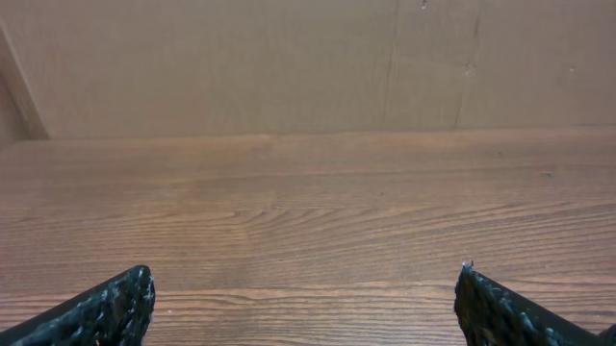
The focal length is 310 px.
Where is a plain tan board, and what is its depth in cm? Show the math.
Position in the image: (146, 68)
Edges: (23, 69), (387, 69)
Size in pixels = 387 − 23 = 364 px
Real size ≈ 66.3 cm
Depth = focal length × real size / size in pixels = 310 × 66.3 / 364 = 56.5 cm
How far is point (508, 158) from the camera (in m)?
0.514
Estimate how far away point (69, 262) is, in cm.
33.2
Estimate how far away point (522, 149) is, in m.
0.540
